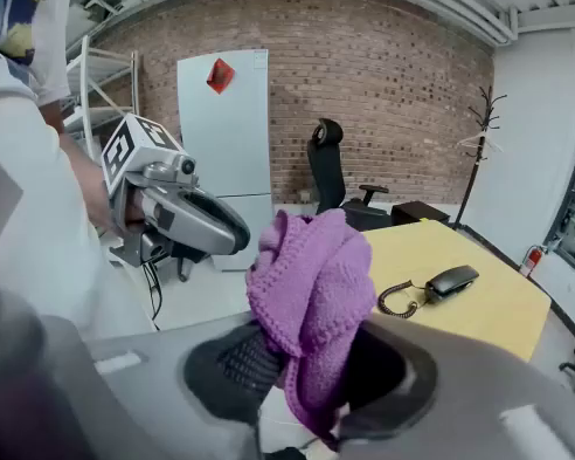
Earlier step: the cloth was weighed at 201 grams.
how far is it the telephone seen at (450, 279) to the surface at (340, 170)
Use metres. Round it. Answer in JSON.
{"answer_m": 1.2}
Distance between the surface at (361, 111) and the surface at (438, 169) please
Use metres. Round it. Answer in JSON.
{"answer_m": 1.2}
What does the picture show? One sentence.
A gripper holds a purple cloth in a room with a yellow table, a black telephone, an office chair, a white fridge and a brick wall, while a person at the left holds another gripper.
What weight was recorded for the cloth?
201 grams
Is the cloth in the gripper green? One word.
Purple
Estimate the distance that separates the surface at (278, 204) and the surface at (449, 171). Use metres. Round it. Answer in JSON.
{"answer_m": 2.1}
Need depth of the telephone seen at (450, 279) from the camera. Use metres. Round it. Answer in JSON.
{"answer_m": 0.3}
